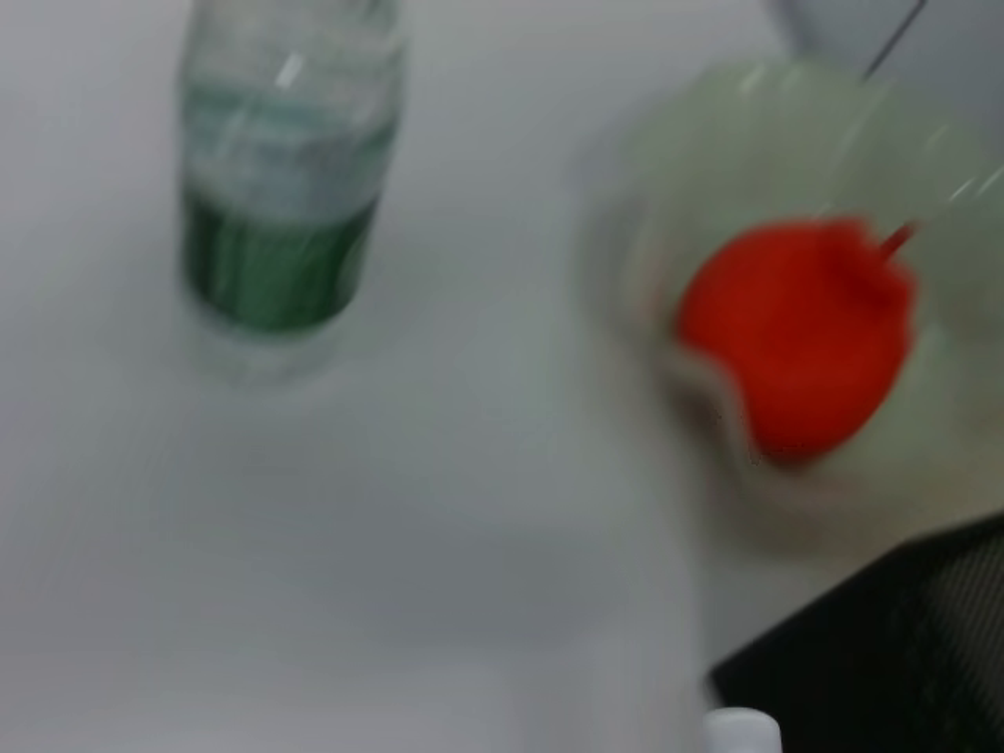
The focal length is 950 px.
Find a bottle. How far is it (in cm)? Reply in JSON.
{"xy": [291, 82], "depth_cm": 23.5}
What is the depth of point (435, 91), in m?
0.428
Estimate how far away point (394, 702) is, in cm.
28.9
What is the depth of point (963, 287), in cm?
42.2
